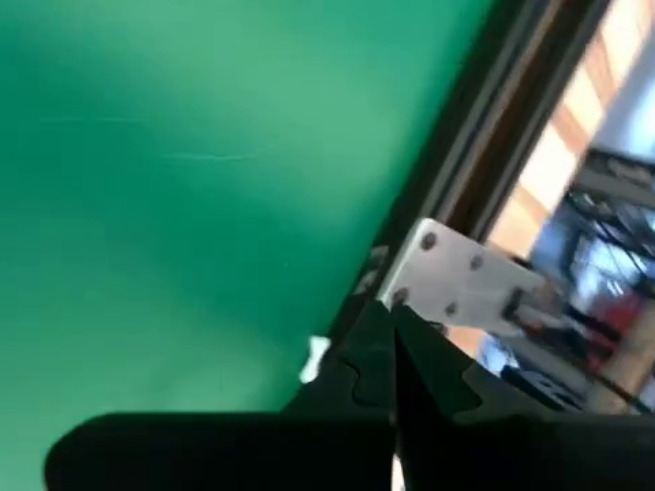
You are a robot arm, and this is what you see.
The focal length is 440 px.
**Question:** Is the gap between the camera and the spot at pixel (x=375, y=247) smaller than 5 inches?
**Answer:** No

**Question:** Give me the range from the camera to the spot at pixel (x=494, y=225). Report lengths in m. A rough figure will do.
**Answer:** 0.25 meters

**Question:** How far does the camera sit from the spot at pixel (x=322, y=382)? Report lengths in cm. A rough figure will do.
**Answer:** 7 centimeters

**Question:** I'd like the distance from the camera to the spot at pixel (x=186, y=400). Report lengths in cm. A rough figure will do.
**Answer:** 19 centimeters

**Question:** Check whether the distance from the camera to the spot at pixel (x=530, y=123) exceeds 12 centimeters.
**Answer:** Yes

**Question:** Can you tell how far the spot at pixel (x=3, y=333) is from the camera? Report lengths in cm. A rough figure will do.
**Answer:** 13 centimeters

